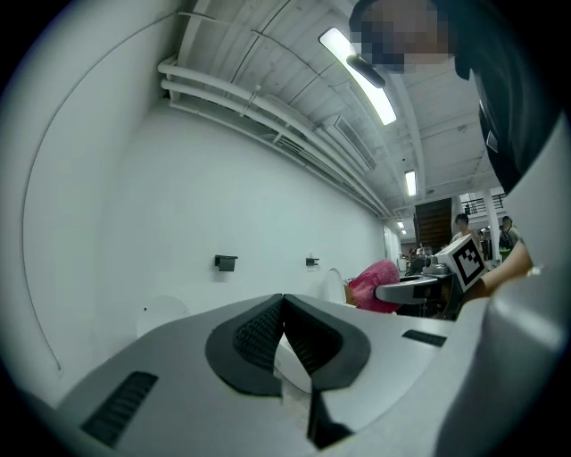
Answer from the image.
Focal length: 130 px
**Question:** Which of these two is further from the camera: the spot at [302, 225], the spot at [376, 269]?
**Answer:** The spot at [302, 225]

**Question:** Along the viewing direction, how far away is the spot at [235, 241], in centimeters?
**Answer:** Roughly 122.2 centimetres

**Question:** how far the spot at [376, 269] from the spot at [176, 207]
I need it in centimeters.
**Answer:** Roughly 130.7 centimetres

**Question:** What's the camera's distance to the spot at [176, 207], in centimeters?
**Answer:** Roughly 94.5 centimetres

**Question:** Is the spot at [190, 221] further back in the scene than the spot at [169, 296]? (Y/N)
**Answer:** Y

